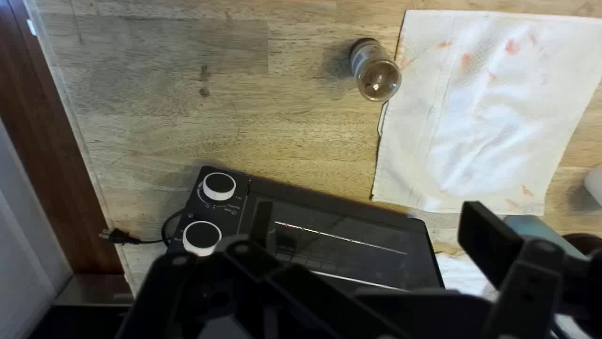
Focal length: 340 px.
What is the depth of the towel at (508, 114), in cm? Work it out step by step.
Real size ≈ 27.6 cm
Edges: (383, 106), (579, 119)
Apparent size = √((579 - 383)² + (119 - 106)²) = 196 px
Depth = focal length × real size / apparent size = 340 × 27.6 / 196 = 47.9 cm
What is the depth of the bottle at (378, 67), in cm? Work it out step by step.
Real size ≈ 4.2 cm
Edges: (354, 77), (392, 62)
Apparent size = √((392 - 354)² + (77 - 62)²) = 41 px
Depth = focal length × real size / apparent size = 340 × 4.2 / 41 = 34.8 cm
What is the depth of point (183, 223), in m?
0.439
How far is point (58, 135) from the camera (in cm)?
145.1
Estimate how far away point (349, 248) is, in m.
0.479
